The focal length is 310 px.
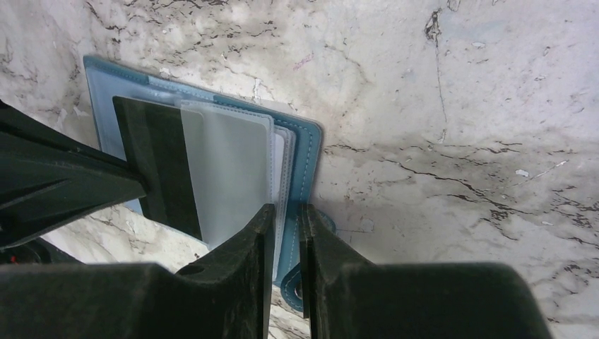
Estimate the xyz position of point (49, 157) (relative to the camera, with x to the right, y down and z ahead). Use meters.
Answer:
(-0.130, -0.007, 0.155)

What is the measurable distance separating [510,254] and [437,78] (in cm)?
7.4

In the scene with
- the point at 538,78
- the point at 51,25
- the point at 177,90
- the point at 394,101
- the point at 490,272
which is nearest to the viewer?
the point at 490,272

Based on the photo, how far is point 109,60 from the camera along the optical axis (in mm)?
179

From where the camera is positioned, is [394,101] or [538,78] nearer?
[538,78]

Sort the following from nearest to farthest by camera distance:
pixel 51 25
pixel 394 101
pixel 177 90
1. pixel 394 101
2. pixel 177 90
3. pixel 51 25

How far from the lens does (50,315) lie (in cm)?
3.0

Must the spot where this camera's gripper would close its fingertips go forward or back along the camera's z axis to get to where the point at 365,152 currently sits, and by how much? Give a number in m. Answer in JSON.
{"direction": "back", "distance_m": 0.021}

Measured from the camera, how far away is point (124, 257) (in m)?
0.269

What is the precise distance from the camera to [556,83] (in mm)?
91

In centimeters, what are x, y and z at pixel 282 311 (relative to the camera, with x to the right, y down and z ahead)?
(-1.3, 8.9, 19.6)

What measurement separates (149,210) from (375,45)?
0.171m

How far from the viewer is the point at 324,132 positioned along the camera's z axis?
13.3 cm

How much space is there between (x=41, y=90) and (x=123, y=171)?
0.392 feet

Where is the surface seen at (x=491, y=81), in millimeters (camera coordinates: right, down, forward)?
(62, -29, 99)

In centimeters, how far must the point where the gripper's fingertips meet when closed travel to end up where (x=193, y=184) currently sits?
6.0

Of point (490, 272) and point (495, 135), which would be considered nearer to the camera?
point (490, 272)

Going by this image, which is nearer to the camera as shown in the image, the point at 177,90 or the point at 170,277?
the point at 170,277

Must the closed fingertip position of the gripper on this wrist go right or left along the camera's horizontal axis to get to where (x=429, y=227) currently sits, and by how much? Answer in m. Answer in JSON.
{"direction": "right", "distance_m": 0.060}

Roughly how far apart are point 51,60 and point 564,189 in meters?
0.289

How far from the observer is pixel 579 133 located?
93 mm

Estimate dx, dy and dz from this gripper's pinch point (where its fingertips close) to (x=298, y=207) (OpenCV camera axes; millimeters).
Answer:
(5, -1, -1)

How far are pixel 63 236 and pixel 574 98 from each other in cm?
41.0

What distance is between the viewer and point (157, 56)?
0.160m

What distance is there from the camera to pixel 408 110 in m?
0.114

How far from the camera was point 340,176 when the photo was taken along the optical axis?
0.138 metres

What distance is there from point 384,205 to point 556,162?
0.201ft
